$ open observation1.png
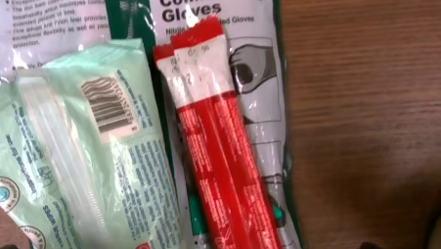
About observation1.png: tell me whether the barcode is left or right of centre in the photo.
left
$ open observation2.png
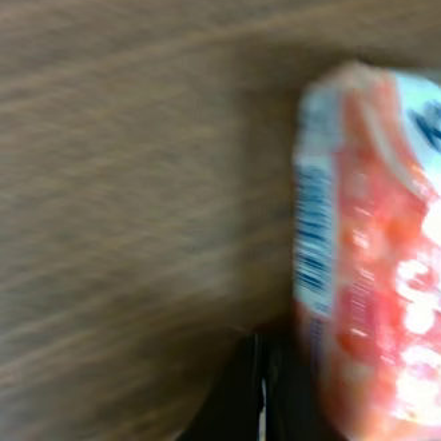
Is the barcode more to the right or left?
right
